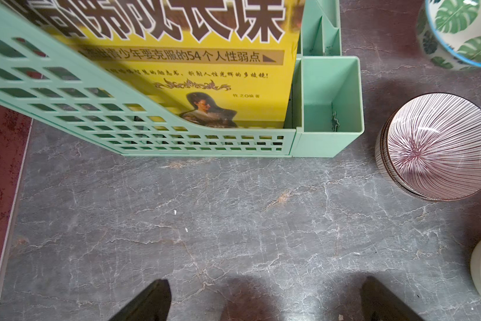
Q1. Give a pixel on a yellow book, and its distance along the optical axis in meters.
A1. [198, 61], 0.137 meters

